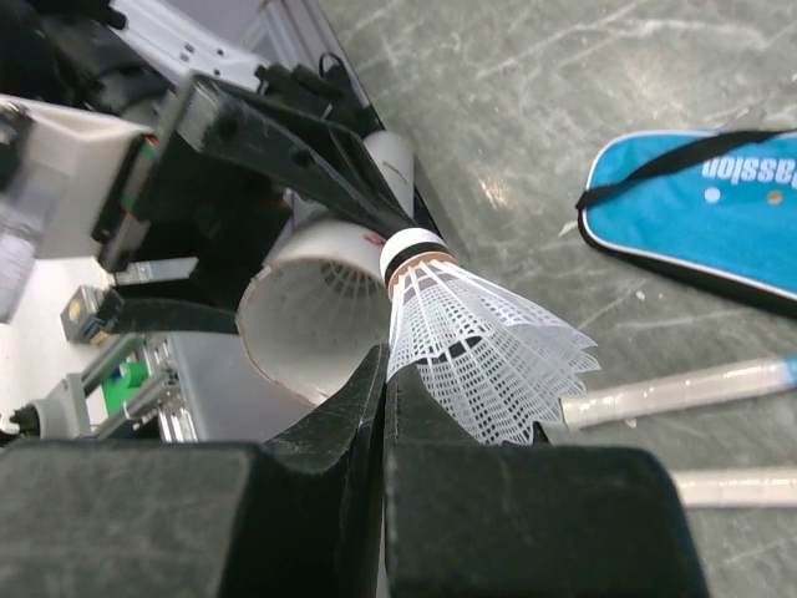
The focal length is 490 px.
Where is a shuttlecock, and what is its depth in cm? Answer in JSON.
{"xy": [493, 355], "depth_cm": 13.3}
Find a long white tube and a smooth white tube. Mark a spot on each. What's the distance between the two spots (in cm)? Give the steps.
Long white tube: at (760, 376), depth ≈ 34.4 cm
Smooth white tube: at (767, 486), depth ≈ 33.7 cm
Offset in the image plane ≈ 7.5 cm
Depth offset = 34.4 − 33.7 = 0.7 cm
Straight-line distance = √(offset in the image plane² + depth offset²) = √(7.5² + 0.7²) = 7.5 cm
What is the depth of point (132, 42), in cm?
43.5
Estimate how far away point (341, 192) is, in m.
0.20
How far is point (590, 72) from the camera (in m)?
0.45
